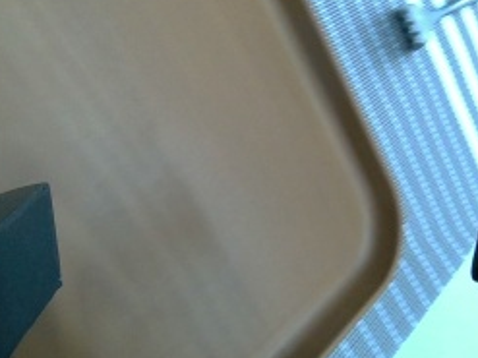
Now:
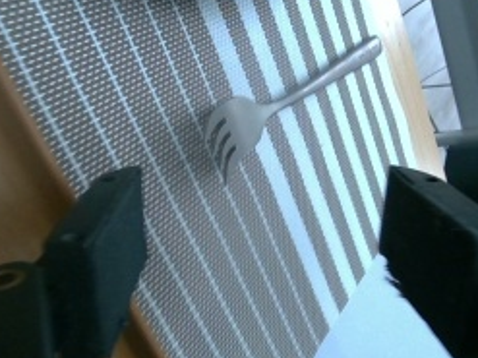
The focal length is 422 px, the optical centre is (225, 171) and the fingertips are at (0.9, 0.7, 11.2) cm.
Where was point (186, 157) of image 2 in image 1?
[380, 44]
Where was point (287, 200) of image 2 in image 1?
[454, 90]
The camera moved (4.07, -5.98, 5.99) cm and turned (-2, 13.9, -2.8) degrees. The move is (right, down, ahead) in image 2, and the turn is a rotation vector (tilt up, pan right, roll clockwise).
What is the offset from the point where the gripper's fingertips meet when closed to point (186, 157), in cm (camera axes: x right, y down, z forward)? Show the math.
In image 1: (380, 44)
Lens distortion: small
With the camera's turn undone = (380, 44) rotated by (2, -13.9, 2.8) degrees = (278, 41)
Disparity in y = 41 - 157 = -116 px
Pixels from centre = 41 - 171 = -130 px
Depth = (focal length * move down - pixels from centre * move ahead) / disparity = (422 * (-5.98) - (-130) * 5.99) / (-116) = (-2523.56 - (-778.7)) / (-116) = -1744.86 / (-116) = 15.0 cm
Right of the camera = (x - centre x) * depth / focal length = (186 - 225) * 15.0 / 422 = -1.4 cm
Down from the camera = (y - centre y) * depth / focal length = (157 - 171) * 15.0 / 422 = -0.5 cm
Offset = (right, down, depth) - fingertips = (-1.4, -0.5, 15.0) - (0.9, 0.7, 11.2) = (-2.3, -1.2, 3.8) cm
Between the fingers? no
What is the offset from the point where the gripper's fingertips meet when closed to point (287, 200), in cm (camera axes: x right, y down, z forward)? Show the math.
In image 1: (454, 90)
Lens distortion: small
With the camera's turn undone = (454, 90) rotated by (2, -13.9, 2.8) degrees = (339, 91)
Disparity in y = 91 - 200 = -109 px
Pixels from centre = 91 - 171 = -80 px
Depth = (focal length * move down - pixels from centre * move ahead) / disparity = (422 * (-5.98) - (-80) * 5.99) / (-109) = (-2523.56 - (-479.2)) / (-109) = -2044.36 / (-109) = 18.8 cm
Right of the camera = (x - centre x) * depth / focal length = (287 - 225) * 18.8 / 422 = 2.8 cm
Down from the camera = (y - centre y) * depth / focal length = (200 - 171) * 18.8 / 422 = 1.3 cm
Offset = (right, down, depth) - fingertips = (2.8, 1.3, 18.8) - (0.9, 0.7, 11.2) = (1.9, 0.6, 7.6) cm
Between the fingers? no
